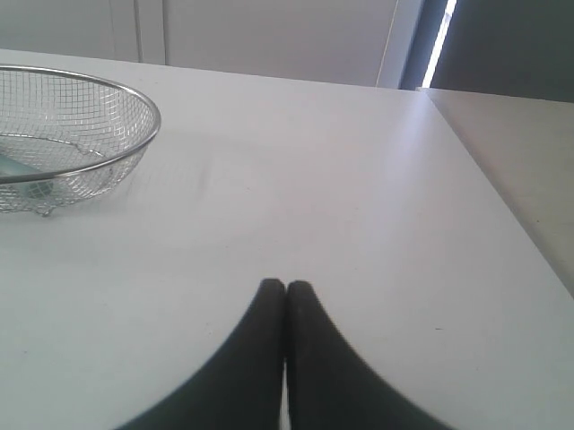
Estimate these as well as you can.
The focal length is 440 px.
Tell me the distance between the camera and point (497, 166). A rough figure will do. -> Roughly 552 mm.
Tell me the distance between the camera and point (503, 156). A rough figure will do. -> Roughly 574 mm.
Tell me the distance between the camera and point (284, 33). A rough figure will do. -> Roughly 1043 mm.
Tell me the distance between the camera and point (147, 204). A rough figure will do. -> Roughly 407 mm.
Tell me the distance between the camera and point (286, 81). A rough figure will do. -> Roughly 702 mm.
